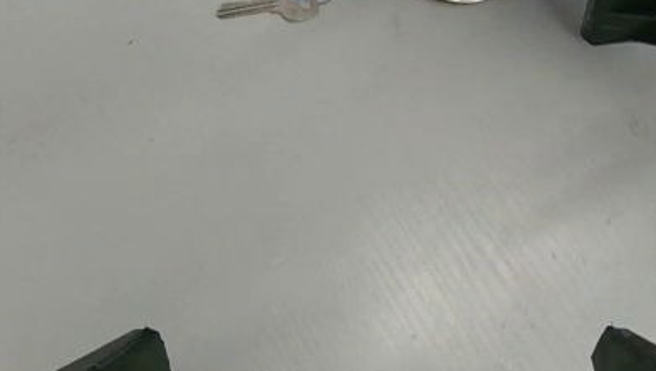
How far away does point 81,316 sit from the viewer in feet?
1.204

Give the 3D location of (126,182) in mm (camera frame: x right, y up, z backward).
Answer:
(-101, 1, -381)

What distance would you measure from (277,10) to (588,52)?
16.8 cm

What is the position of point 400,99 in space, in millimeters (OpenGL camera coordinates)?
(39, 44, -388)

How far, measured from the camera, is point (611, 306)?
0.363m

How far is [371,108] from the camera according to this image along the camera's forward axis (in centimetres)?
38.7

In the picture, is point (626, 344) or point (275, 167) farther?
point (275, 167)

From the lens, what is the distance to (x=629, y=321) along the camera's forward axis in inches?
14.21

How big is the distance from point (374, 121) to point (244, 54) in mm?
77

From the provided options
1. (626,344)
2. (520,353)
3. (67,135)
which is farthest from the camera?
(67,135)

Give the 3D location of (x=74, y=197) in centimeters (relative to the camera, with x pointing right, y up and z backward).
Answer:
(-12.7, -0.7, -38.0)

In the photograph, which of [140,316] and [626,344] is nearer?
[626,344]

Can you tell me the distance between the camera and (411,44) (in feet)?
1.293

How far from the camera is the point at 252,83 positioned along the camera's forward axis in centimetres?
39.1

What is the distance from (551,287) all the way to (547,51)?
12.8 centimetres

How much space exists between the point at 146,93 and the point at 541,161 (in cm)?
20.8

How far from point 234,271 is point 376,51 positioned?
137 millimetres

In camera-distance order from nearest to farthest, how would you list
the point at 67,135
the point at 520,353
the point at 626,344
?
the point at 626,344
the point at 520,353
the point at 67,135

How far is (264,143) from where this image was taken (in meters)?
0.384

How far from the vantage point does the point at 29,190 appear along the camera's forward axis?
1.251 feet

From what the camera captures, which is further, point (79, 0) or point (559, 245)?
point (79, 0)

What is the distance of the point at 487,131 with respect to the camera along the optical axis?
383 mm

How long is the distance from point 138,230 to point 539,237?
0.205 meters
